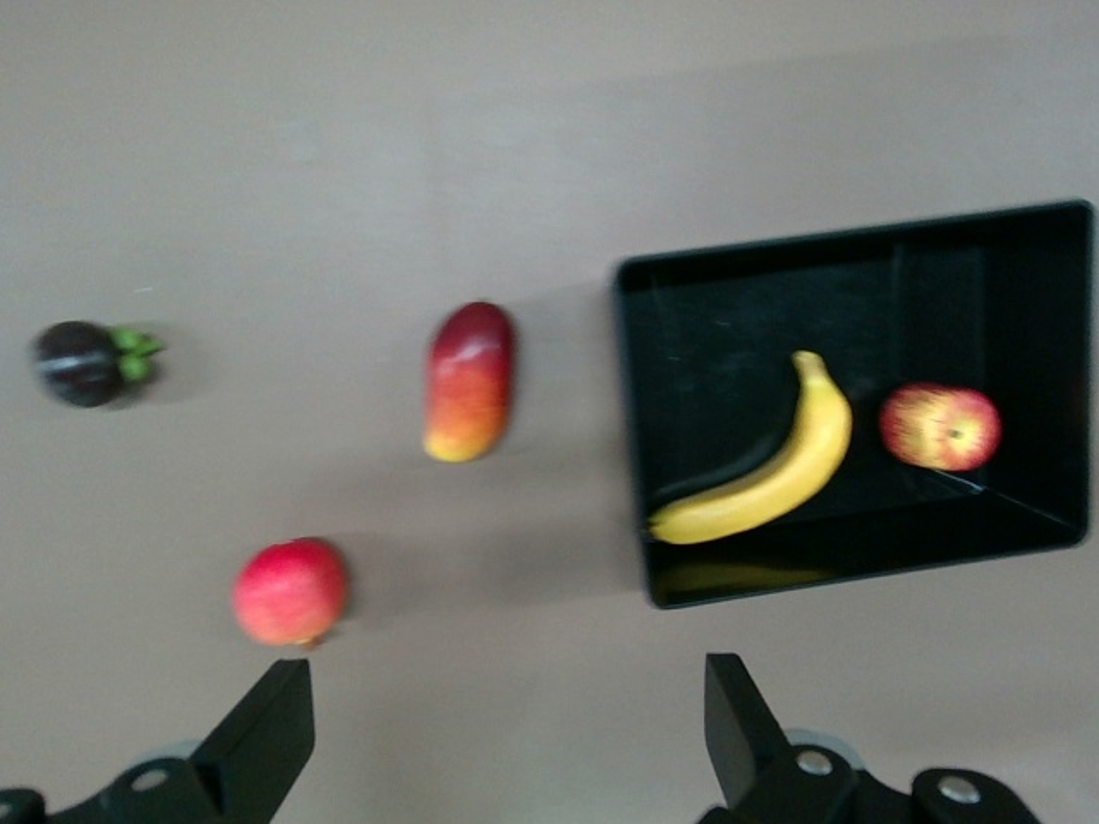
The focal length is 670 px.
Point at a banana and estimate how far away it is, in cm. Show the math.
Pixel: (734, 507)
Opposite edges: (702, 541), (837, 388)
Span in pixels = sqrt((837 - 702)**2 + (541 - 388)**2) = 204 px
Actual span ~ 16.0 cm
Depth = focal length * actual span / span in pixels = 670 * 16.0 / 204 = 52.5 cm
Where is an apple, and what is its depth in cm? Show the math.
Pixel: (936, 428)
Opposite edges: (940, 385), (940, 469)
Span in pixels = 469 - 385 = 84 px
Actual span ~ 6.3 cm
Depth = focal length * actual span / span in pixels = 670 * 6.3 / 84 = 50.2 cm
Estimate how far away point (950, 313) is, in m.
0.535
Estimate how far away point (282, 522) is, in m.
0.537
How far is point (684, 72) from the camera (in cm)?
48.9
